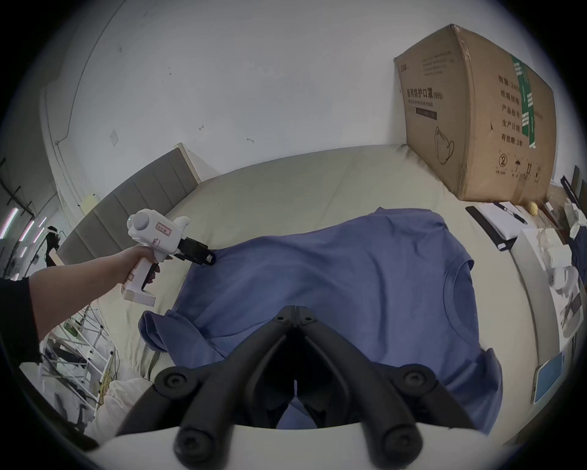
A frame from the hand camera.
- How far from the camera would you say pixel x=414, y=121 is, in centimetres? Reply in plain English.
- I'd say 55.8 cm.
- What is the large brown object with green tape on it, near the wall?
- It is a cardboard box.
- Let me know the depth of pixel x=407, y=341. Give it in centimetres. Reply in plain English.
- Around 17.1 cm.
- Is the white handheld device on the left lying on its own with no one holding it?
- No, a hand is holding it.
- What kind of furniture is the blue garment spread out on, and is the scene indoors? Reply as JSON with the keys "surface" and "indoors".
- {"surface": "bed", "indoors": true}
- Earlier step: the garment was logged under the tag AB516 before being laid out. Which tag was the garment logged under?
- The garment was logged under the tag AB516.
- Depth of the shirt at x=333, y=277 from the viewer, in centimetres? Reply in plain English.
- Estimated at 27.9 cm.
